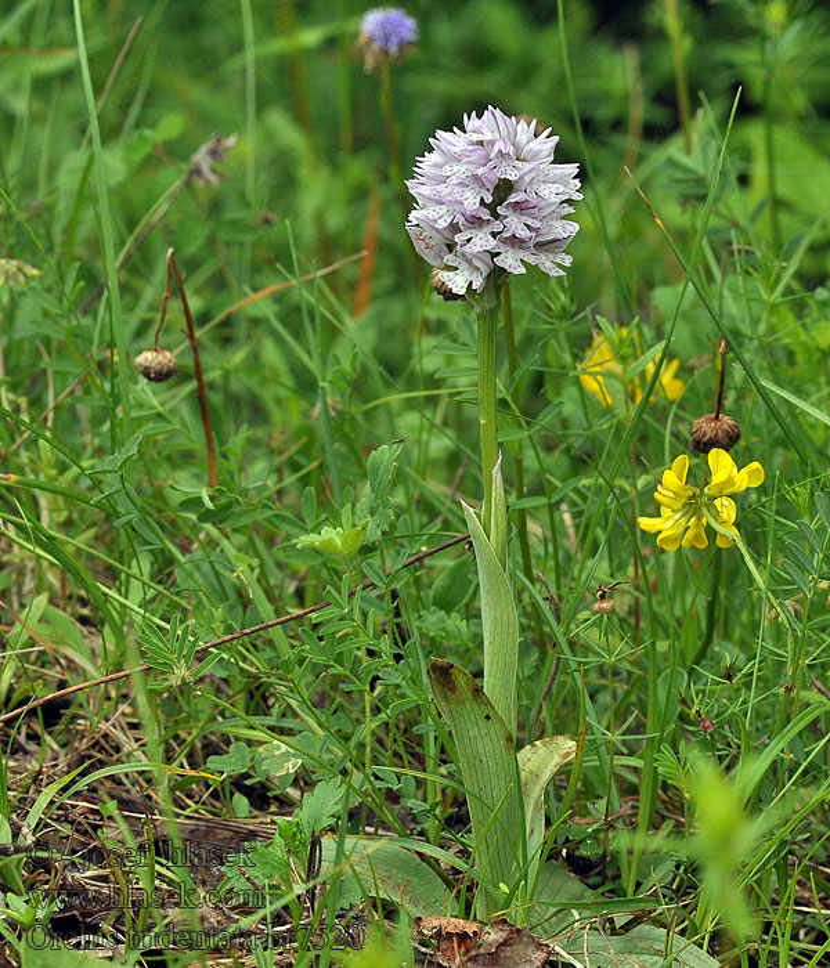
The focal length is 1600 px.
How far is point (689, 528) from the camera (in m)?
0.325
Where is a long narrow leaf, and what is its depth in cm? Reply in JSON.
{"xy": [484, 777], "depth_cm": 31.0}
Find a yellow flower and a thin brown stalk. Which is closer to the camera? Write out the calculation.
Yellow flower: pixel (700, 504), depth ≈ 32.1 cm
Thin brown stalk: pixel (195, 363), depth ≈ 38.5 cm
Depths: 32.1 < 38.5
Closer to the camera: yellow flower
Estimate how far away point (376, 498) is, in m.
0.328
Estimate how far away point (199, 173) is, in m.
0.469
